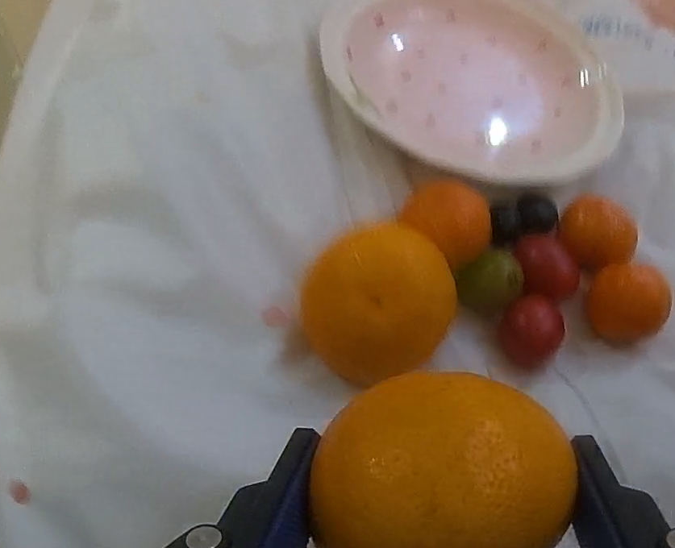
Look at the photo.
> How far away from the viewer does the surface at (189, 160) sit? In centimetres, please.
~23.6 centimetres.
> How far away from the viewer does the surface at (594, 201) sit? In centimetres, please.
~23.5 centimetres.
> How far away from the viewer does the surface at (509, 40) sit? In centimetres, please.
~32.5 centimetres.
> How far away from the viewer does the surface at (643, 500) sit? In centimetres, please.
~7.3 centimetres.
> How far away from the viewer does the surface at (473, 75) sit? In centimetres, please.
~31.0 centimetres.
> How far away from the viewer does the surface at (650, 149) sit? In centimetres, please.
~28.2 centimetres.
